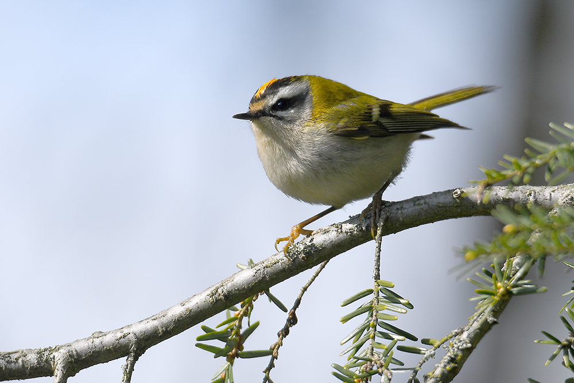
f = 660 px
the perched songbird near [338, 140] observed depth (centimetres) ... 20
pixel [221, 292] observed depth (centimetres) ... 16
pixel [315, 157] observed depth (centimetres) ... 20
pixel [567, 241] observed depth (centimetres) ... 10
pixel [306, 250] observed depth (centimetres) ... 16
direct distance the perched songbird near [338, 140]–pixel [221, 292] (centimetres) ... 7
